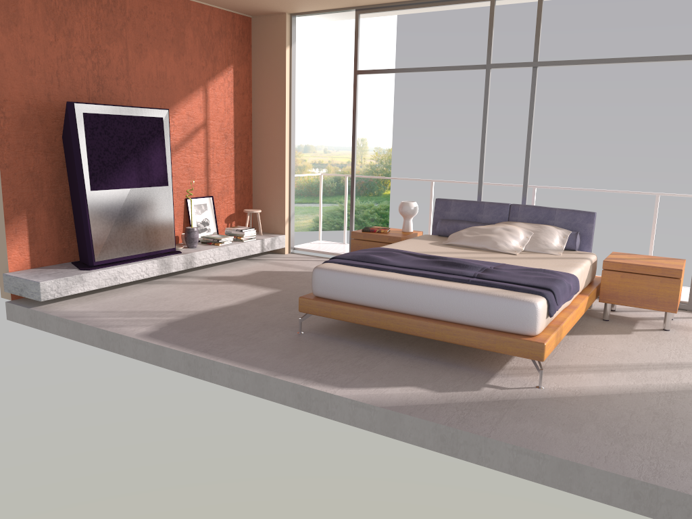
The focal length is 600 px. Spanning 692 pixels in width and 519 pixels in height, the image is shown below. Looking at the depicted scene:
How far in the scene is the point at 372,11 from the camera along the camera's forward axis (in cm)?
721

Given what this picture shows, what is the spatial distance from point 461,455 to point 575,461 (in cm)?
61

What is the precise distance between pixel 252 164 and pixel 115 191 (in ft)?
8.71

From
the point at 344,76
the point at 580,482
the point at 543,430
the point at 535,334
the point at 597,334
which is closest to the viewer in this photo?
the point at 580,482

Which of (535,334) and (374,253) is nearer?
(535,334)

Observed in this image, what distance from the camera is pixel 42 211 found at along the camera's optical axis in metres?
5.82

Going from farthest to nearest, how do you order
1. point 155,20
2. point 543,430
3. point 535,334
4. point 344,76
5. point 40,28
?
point 344,76 → point 155,20 → point 40,28 → point 535,334 → point 543,430

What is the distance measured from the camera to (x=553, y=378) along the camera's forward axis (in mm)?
4089

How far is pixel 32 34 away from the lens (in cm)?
554

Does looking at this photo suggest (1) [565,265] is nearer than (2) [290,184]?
Yes

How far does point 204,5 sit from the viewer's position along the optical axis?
726 cm

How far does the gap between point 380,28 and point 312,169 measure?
6581 mm

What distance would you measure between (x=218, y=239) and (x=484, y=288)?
4005 millimetres

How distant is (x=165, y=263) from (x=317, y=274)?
2408mm

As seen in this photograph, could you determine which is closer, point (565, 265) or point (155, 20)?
point (565, 265)

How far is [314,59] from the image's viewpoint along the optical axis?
24731mm

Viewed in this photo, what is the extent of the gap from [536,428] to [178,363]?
2.57 metres

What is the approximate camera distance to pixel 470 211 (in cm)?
645

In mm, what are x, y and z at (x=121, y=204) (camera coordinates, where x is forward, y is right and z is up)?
(6062, -2266, 557)

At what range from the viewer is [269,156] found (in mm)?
8182

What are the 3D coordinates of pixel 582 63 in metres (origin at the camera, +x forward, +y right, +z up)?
(6.05, 2.39, 1.98)

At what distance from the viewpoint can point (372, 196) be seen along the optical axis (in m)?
26.7

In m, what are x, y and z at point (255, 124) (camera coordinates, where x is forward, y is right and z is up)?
(8.23, -1.24, 1.85)
